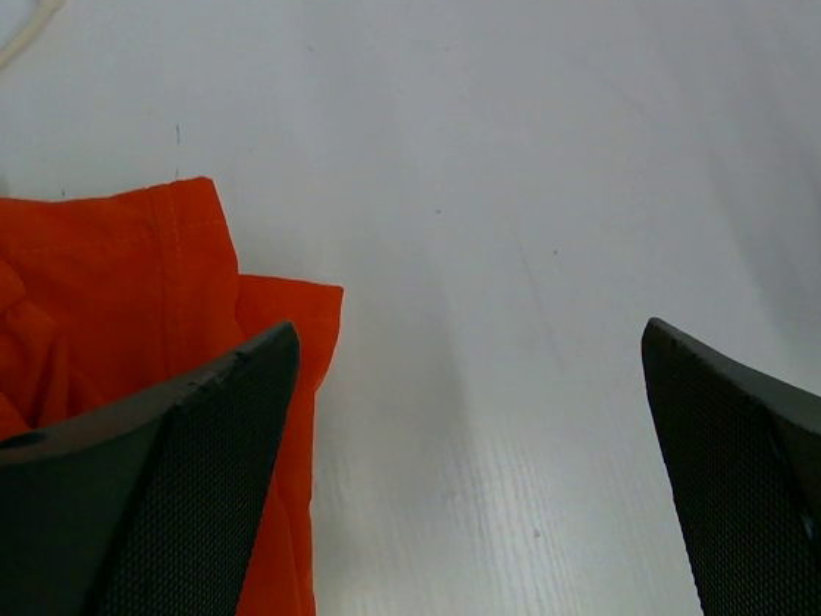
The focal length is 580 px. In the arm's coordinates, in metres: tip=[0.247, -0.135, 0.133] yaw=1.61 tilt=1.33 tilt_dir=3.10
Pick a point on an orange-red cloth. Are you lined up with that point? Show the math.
Orange-red cloth: at (125, 293)
Spot straight below the gripper: (387, 419)
Offset right in the image ≈ -0.102 m
Offset up in the image ≈ 0.030 m
Image right, in the arm's axes = (cos(yaw), sin(yaw)) = (cos(1.61), sin(1.61)) = (-0.039, 0.999)
Image up, in the arm's axes = (-sin(yaw), cos(yaw)) = (-0.999, -0.039)
Move = offset right × image right + offset up × image up = -0.102 × (-0.039, 0.999) + 0.030 × (-0.999, -0.039) = (-0.026, -0.103) m
New position = tip + move = (0.247, -0.135) + (-0.026, -0.103) = (0.221, -0.238) m
Length of the move = √((-0.026)² + (-0.103)²) = 0.106 m
Lined up (within 0.02 m)? 0.106 ≥ 0.02, so no
